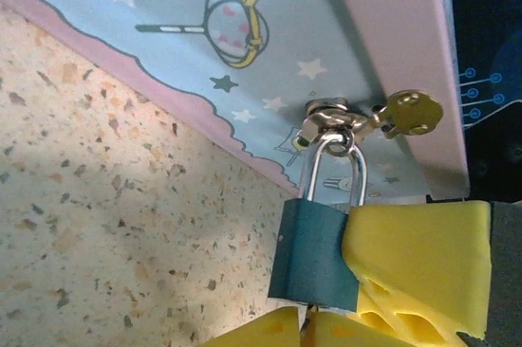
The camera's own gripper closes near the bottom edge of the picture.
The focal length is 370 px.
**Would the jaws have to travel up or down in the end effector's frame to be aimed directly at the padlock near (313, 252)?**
Up.

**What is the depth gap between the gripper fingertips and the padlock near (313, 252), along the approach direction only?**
Around 5 mm.

